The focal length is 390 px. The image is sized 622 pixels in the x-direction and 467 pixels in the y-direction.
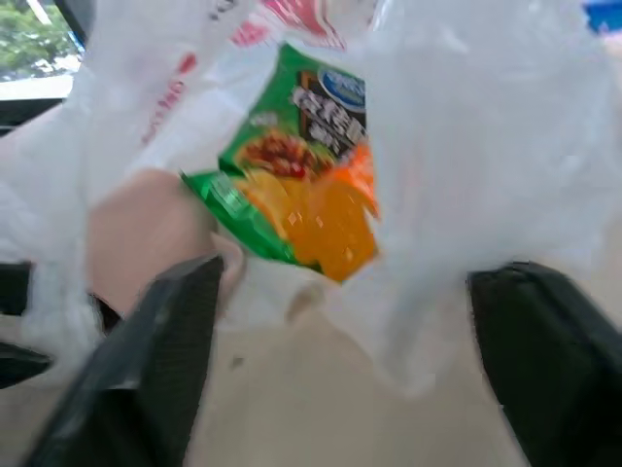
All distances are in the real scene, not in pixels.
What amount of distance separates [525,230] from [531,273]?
0.017 metres

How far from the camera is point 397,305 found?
98 mm

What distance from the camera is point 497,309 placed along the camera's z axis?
0.080 m

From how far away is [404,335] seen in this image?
0.340 feet

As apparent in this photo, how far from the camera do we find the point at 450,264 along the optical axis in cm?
8.9

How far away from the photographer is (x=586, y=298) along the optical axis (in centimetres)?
6.9

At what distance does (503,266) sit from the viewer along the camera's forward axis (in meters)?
0.083

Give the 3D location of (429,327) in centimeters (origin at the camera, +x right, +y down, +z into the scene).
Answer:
(3.2, 2.4, 9.8)

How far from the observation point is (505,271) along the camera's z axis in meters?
0.078

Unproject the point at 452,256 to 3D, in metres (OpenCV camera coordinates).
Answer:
(0.034, 0.005, 0.089)

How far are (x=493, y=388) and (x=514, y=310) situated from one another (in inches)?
0.78

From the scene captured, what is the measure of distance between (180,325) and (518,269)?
0.218ft

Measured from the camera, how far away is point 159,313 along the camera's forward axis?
0.219 feet

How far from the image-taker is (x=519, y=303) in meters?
0.074

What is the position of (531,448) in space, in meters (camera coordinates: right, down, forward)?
(0.042, 0.040, 0.071)
